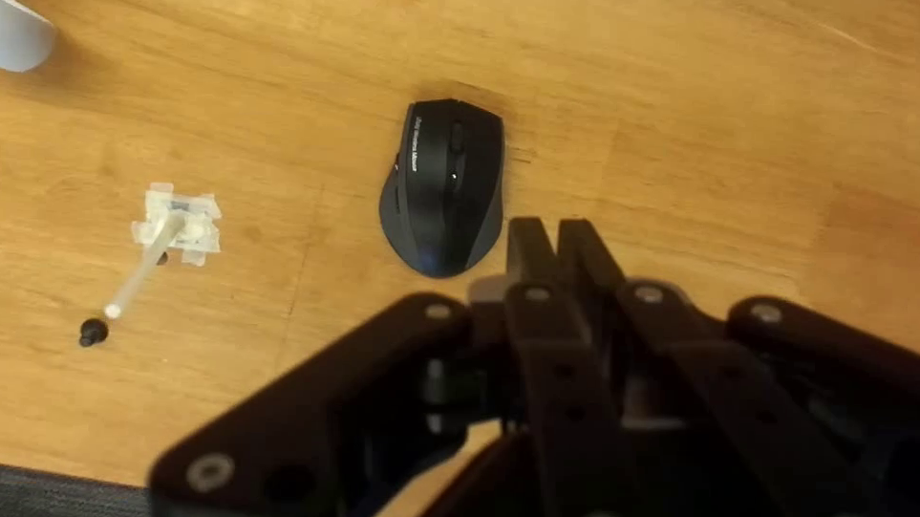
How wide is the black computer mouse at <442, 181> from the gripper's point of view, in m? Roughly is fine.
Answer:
Roughly 0.07 m
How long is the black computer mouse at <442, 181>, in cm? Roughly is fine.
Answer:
Roughly 10 cm
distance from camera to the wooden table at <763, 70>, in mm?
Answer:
Roughly 409 mm
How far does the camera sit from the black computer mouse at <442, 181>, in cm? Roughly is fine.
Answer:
Roughly 38 cm
